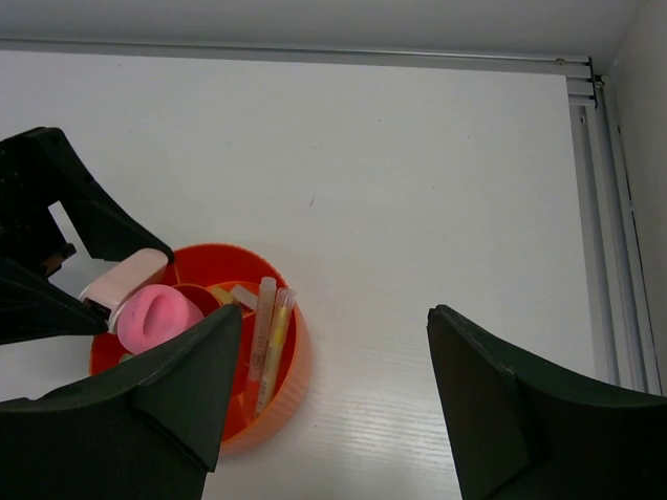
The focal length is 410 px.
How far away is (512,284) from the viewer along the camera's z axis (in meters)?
0.378

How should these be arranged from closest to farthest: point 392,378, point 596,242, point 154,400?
1. point 154,400
2. point 392,378
3. point 596,242

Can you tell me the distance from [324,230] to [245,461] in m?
0.222

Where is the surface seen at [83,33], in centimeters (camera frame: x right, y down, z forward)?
(-38.2, -33.2, 63.6)

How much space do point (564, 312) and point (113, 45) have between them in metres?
0.695

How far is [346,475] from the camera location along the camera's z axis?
32.0cm

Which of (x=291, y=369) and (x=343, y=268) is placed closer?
(x=291, y=369)

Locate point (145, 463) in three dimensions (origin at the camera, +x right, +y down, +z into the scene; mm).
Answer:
(-35, 40, 76)

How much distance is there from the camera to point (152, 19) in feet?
1.972

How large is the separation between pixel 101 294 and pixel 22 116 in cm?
45.2

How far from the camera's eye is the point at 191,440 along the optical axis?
0.099 meters

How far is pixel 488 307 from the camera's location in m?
0.370

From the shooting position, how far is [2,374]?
0.386 m

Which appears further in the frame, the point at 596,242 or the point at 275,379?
the point at 596,242

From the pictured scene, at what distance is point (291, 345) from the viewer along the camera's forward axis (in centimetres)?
30.0

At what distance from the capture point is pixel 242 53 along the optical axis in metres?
0.581

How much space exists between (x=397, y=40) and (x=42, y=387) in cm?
57.3

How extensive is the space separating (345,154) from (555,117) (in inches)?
9.49

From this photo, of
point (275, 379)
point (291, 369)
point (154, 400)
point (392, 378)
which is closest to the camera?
point (154, 400)

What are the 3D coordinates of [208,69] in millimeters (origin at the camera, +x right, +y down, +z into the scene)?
(-168, -242, 557)

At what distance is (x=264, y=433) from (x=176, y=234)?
0.780 feet

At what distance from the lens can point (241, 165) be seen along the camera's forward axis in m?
0.475

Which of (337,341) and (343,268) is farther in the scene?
(343,268)
